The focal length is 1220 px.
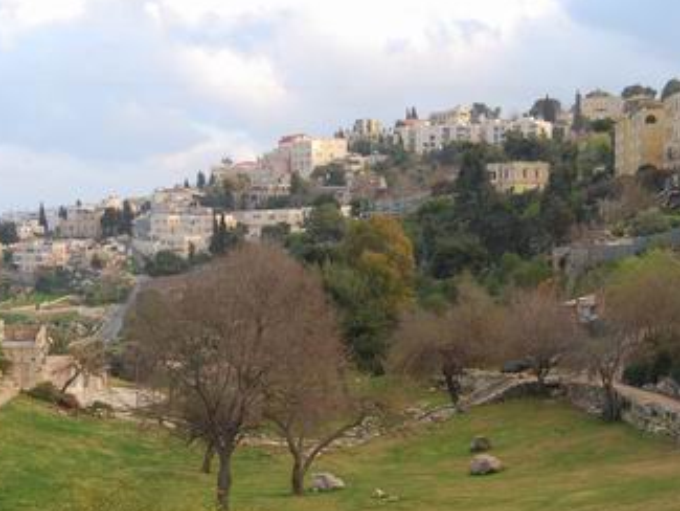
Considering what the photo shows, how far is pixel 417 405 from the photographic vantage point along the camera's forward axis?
198ft

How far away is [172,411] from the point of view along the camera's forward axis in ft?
129

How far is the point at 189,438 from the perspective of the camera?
38.5 m

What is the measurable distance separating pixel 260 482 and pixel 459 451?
10210 mm

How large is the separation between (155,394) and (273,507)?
18.4m

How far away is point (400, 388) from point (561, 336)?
10.0 meters

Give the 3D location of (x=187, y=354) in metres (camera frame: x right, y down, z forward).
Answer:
(-4.70, 3.06, 37.17)

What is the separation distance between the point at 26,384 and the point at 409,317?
19764mm

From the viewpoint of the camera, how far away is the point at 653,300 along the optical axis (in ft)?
175

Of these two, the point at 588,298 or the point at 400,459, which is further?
the point at 588,298

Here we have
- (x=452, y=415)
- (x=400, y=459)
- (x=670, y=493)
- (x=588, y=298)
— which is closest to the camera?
(x=670, y=493)

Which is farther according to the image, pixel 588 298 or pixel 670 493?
pixel 588 298

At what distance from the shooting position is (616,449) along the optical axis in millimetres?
44663

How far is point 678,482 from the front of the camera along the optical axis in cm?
3526

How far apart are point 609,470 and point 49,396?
1105 inches

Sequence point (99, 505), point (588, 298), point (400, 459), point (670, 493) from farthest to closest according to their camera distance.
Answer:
point (588, 298) → point (400, 459) → point (670, 493) → point (99, 505)

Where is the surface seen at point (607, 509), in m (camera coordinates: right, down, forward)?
(7.21, 6.90, 33.49)

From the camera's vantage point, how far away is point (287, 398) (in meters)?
38.5

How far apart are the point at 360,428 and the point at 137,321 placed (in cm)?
1226

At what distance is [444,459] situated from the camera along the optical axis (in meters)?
48.3

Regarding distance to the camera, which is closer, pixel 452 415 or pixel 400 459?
pixel 400 459

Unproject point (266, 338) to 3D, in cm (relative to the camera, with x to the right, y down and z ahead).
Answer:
(-227, 256, 3750)

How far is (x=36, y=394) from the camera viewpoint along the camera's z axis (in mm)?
56823
